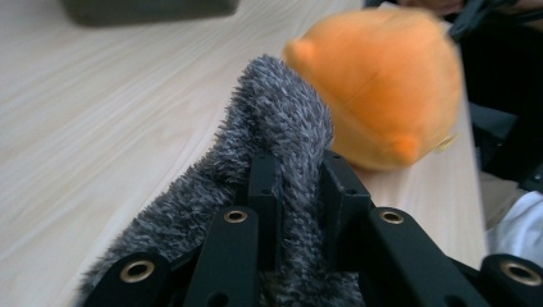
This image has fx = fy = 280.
Prompt: Going by depth from the camera, is the surface at (x=369, y=15) the nearer one relative to the surface at (x=410, y=244)? Answer yes or no.
Response: No

Prompt: Say the depth of the surface at (x=126, y=104). Report lengths in centimetres.
Response: 23 cm

Prompt: The surface at (x=162, y=159) — depth? Report lengths in centimetres.
Response: 20 cm

Prompt: The surface at (x=290, y=247): less than 20 cm from camera? Answer yes or no.
Response: Yes

Prompt: Could you estimate how far the surface at (x=346, y=106) is from the camera? Report lengths in centimetres.
Response: 17 cm

Prompt: For this image, determine the depth of the surface at (x=129, y=92). Report lengths in centimetres.
Response: 24 cm

Prompt: Checking: how far is the surface at (x=126, y=104) from the surface at (x=290, y=247)? Report lengths in centimetres.
Response: 21 cm

